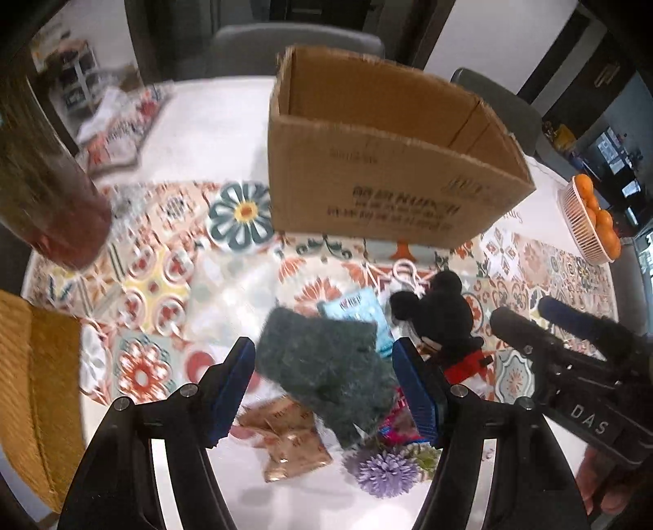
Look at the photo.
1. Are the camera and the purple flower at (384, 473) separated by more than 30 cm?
no
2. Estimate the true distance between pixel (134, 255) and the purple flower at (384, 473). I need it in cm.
approx. 34.4 cm
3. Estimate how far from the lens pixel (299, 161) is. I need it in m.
approx. 0.160 m
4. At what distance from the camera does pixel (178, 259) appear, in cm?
approx. 24.4 cm
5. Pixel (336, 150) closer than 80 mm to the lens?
no
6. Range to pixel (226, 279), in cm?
approx. 24.5 cm
